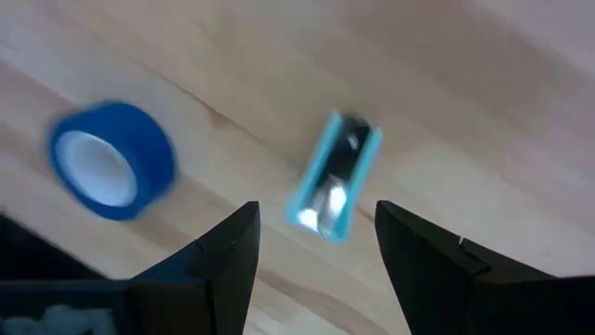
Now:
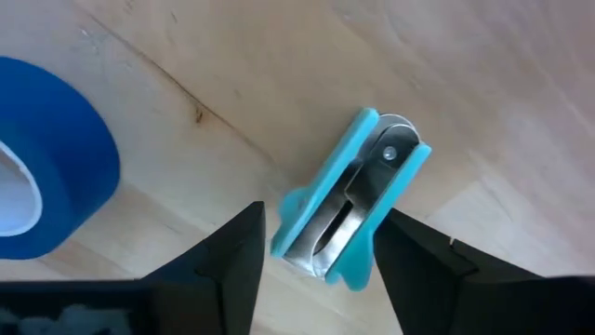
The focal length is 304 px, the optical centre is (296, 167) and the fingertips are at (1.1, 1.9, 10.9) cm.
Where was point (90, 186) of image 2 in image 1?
[159, 175]
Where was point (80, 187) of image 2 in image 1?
[153, 175]
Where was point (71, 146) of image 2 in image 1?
[146, 150]
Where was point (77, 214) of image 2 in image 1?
[152, 193]
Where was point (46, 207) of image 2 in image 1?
[139, 191]
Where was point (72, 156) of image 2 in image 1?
[148, 156]
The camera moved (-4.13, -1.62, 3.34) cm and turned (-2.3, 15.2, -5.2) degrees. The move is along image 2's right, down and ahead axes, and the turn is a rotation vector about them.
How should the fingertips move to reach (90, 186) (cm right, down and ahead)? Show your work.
Match in image 1: (159, 175)
Lens distortion: small
Corrected for the turn = (159, 175) rotated by (2.3, -15.2, 5.2) degrees = (46, 144)
Parallax in x = 46 - 90 = -44 px
Pixels from centre = 46 - 296 = -250 px
Depth = (focal length * move right - pixels from centre * move ahead) / parallax = (304 * (-4.13) - (-250) * 3.34) / (-44) = (-1255.52 - (-835)) / (-44) = -420.52 / (-44) = 9.6 cm
Right of the camera = (x - centre x) * depth / focal length = (90 - 296) * 9.6 / 304 = -6.5 cm
Down from the camera = (y - centre y) * depth / focal length = (186 - 167) * 9.6 / 304 = 0.6 cm
Offset = (right, down, depth) - fingertips = (-6.5, 0.6, 9.6) - (1.1, 1.9, 10.9) = (-7.6, -1.3, -1.3) cm
Is that point where the fingertips would close? no
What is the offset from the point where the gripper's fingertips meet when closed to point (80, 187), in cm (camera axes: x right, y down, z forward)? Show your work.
Match in image 1: (153, 175)
Lens distortion: small
Corrected for the turn = (153, 175) rotated by (2.3, -15.2, 5.2) degrees = (38, 143)
Parallax in y = 143 - 187 = -44 px
Pixels from centre = 143 - 167 = -24 px
Depth = (focal length * move down - pixels from centre * move ahead) / parallax = (304 * (-1.62) - (-24) * 3.34) / (-44) = (-492.48 - (-80.16)) / (-44) = -412.32 / (-44) = 9.4 cm
Right of the camera = (x - centre x) * depth / focal length = (80 - 296) * 9.4 / 304 = -6.7 cm
Down from the camera = (y - centre y) * depth / focal length = (187 - 167) * 9.4 / 304 = 0.6 cm
Offset = (right, down, depth) - fingertips = (-6.7, 0.6, 9.4) - (1.1, 1.9, 10.9) = (-7.8, -1.3, -1.5) cm
Is that point where the fingertips would close? no
